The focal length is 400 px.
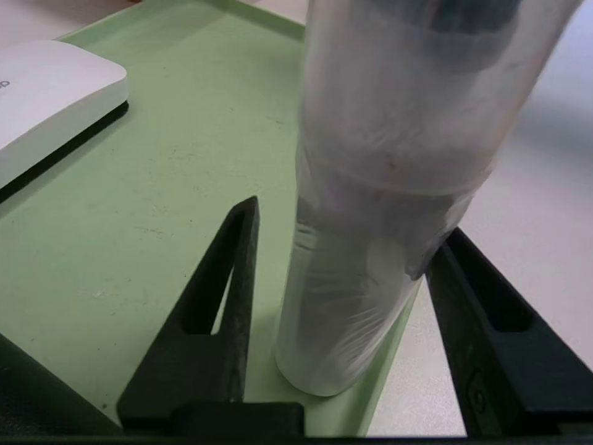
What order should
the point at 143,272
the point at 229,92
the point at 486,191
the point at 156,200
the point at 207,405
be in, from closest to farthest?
1. the point at 207,405
2. the point at 143,272
3. the point at 156,200
4. the point at 486,191
5. the point at 229,92

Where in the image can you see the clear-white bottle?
(378, 203)

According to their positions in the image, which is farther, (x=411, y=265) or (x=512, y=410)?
(x=411, y=265)

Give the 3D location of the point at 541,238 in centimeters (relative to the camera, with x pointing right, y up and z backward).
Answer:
(14.2, -0.9, -22.7)

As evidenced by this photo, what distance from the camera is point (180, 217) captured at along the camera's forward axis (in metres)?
0.198

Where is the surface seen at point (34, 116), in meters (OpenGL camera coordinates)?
(-0.122, 0.049, -0.187)

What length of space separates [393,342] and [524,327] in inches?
3.54

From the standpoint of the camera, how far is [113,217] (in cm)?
19.3

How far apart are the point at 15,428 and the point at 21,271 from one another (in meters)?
0.086

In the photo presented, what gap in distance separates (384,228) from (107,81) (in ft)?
0.625

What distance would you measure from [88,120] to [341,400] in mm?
188

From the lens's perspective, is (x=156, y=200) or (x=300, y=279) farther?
(x=156, y=200)

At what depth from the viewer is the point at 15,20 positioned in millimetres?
294

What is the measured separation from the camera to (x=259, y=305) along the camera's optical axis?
174 millimetres

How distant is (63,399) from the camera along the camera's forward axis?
114mm

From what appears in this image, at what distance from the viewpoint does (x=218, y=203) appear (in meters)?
0.207

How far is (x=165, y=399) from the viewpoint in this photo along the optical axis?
71mm

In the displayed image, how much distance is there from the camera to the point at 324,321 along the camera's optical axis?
0.124 metres
